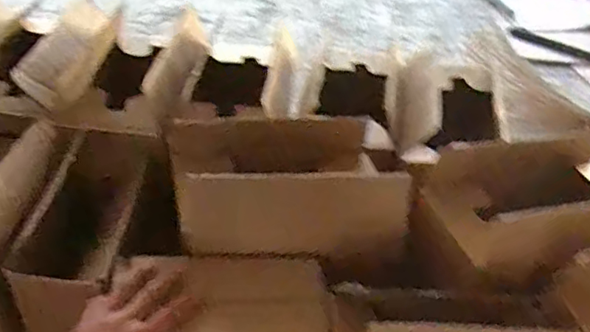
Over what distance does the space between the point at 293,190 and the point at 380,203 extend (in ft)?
0.306

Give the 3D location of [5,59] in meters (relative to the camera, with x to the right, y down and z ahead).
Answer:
(-0.411, -0.151, 0.813)

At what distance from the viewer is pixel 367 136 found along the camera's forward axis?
26.41 inches

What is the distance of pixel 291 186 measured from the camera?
0.548 metres

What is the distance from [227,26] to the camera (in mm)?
2827

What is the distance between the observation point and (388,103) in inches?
28.47

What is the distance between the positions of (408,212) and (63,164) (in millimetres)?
371

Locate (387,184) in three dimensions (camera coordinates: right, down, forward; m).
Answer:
(0.093, 0.018, 0.576)

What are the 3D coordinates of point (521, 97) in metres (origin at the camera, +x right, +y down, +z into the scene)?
(0.943, -0.287, 2.379)

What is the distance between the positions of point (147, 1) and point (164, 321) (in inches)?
95.72

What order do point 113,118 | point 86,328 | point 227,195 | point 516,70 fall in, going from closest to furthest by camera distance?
point 86,328, point 227,195, point 113,118, point 516,70

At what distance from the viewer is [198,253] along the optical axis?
0.577 m

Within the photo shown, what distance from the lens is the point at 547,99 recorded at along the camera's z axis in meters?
2.348

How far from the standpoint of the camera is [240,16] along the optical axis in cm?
284.7

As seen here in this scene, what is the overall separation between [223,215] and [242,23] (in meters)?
2.479

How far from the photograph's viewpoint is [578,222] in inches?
20.96

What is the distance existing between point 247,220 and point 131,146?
0.235 metres

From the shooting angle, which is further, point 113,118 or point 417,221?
point 113,118

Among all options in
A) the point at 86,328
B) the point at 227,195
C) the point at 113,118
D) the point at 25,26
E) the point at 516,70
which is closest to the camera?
the point at 86,328

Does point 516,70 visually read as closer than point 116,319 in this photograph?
No

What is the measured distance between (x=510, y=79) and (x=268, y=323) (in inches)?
81.99

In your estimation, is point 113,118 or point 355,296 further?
point 113,118

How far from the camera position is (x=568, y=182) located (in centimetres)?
65.0
